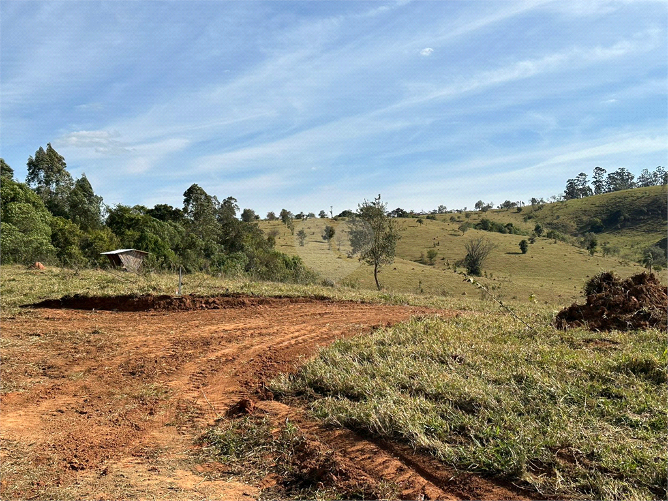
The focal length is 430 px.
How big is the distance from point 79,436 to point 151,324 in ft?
13.5

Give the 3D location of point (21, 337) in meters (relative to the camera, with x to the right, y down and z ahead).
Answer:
(-4.50, 1.25, 6.23)

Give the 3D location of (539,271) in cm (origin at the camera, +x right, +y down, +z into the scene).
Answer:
(2069, 207, 4350)

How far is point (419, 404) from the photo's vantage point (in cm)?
347

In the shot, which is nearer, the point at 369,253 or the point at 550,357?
the point at 550,357

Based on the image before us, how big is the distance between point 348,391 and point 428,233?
188 feet

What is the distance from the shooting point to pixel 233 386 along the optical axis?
14.7 ft

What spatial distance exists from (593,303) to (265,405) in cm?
569

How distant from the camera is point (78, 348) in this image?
5.83 metres

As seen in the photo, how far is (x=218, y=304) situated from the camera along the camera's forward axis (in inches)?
354

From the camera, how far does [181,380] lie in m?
4.64

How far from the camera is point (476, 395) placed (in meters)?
3.53

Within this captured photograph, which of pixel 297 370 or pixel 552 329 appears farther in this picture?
pixel 552 329

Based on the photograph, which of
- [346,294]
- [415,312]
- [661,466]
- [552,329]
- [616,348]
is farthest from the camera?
[346,294]

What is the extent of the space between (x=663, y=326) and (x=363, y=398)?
4.89 m

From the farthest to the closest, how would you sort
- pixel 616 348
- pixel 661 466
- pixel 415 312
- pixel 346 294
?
1. pixel 346 294
2. pixel 415 312
3. pixel 616 348
4. pixel 661 466

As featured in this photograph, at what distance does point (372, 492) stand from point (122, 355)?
4.20 metres

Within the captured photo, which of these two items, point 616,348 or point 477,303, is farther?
point 477,303

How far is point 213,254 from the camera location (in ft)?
99.0

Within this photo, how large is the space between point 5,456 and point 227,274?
11.5 m

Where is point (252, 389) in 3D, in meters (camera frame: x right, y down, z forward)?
(-0.83, 1.41, 4.37)

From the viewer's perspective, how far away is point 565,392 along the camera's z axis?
11.9 feet

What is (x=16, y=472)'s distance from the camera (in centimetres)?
293
